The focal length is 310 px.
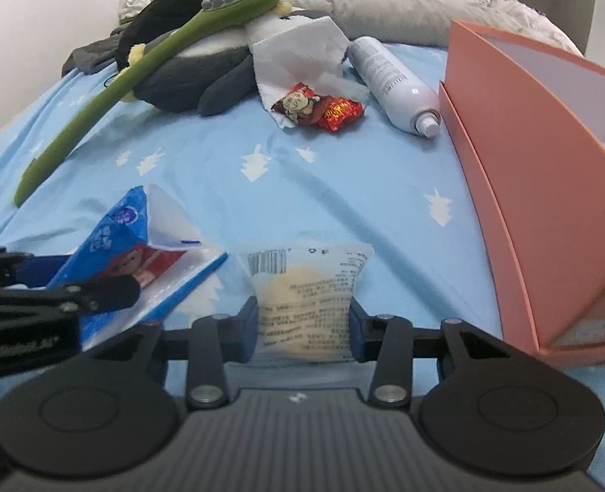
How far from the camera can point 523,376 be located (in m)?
0.054

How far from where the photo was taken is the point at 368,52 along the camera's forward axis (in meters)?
0.356

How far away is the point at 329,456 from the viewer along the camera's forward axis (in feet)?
0.139

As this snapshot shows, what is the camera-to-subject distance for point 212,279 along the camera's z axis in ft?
0.652

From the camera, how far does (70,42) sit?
1.045 metres

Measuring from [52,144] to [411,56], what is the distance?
22.73 inches

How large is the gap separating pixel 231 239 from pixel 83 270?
0.107 meters

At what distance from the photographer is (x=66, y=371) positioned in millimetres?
53

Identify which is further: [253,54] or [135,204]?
[253,54]

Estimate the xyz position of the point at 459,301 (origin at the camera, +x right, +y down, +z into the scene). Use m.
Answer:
(0.089, 0.033, 0.161)

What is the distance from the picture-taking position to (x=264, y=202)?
24.4 centimetres

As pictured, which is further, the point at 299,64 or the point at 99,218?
the point at 299,64

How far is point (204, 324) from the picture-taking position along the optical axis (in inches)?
3.56

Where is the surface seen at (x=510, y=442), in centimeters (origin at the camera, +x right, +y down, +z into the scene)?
(3.7, 3.6, 3.8)

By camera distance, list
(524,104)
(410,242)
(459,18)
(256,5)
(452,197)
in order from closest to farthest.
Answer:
(524,104), (410,242), (452,197), (256,5), (459,18)

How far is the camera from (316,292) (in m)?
0.137

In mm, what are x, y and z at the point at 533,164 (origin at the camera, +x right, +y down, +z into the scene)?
(132, -44, 139)

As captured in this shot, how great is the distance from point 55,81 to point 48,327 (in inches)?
68.44

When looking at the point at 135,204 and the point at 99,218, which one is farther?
the point at 99,218

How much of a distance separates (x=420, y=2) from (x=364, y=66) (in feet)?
1.035

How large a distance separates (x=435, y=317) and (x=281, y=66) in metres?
0.325

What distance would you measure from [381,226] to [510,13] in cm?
116.1

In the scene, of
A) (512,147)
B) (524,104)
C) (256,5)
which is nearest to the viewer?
(524,104)
